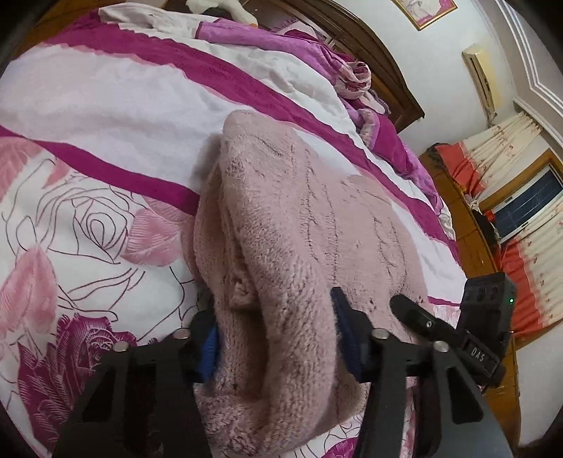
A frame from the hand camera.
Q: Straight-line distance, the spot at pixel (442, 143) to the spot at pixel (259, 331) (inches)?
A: 109.8
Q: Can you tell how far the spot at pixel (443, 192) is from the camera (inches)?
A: 66.4
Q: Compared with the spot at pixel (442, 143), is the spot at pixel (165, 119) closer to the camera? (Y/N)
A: Y
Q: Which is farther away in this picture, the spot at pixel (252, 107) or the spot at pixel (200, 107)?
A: spot at pixel (252, 107)
